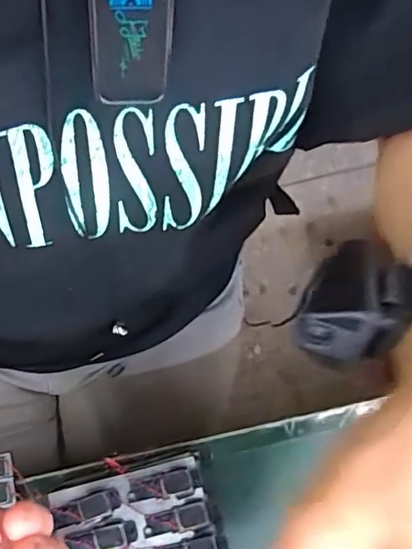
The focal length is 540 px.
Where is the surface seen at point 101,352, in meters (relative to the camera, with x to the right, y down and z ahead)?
(-0.081, 0.061, 0.410)

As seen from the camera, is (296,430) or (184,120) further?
(296,430)

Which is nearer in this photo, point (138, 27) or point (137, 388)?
point (138, 27)

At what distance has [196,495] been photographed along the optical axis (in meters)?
0.275

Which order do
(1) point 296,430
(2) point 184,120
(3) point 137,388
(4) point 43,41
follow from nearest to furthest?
(4) point 43,41, (2) point 184,120, (1) point 296,430, (3) point 137,388

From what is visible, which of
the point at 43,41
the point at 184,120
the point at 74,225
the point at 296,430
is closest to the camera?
the point at 43,41

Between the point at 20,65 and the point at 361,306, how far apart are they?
0.519 feet

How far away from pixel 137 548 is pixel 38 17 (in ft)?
0.781

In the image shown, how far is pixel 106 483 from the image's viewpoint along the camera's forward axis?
0.272 m

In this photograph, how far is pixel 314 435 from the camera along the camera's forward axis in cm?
32.9

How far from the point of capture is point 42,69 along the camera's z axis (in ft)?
0.643

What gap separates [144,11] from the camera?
18.6 centimetres

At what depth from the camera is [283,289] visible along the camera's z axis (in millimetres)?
1122

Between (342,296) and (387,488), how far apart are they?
0.306 ft

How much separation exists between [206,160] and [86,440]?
1.059 feet

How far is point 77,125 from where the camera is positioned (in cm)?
22.1

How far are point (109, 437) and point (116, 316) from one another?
0.532 feet

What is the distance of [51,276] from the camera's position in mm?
278

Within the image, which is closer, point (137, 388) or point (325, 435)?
point (325, 435)

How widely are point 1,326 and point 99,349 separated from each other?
3.94 inches

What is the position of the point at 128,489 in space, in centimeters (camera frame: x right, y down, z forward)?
(-4.1, 11.5, 27.3)

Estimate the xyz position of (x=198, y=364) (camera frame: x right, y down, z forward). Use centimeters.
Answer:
(-0.8, 8.7, 50.8)

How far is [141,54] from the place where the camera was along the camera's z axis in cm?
19.6
